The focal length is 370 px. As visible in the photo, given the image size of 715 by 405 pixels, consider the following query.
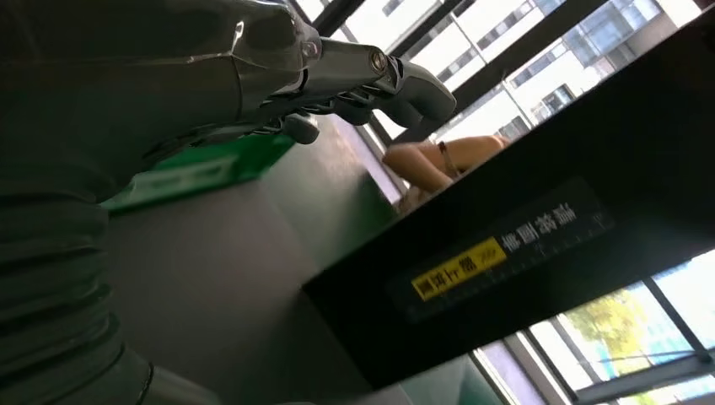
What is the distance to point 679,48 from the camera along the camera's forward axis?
0.178 metres

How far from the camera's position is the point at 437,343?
264 millimetres

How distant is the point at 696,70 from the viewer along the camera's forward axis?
0.176 m

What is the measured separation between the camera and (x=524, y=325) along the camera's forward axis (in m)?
0.232

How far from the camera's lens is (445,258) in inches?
9.85

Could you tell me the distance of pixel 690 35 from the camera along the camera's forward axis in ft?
0.574

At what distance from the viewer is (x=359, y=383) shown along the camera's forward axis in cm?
31.5

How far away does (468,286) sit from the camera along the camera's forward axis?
0.245 metres

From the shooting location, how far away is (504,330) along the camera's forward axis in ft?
0.783
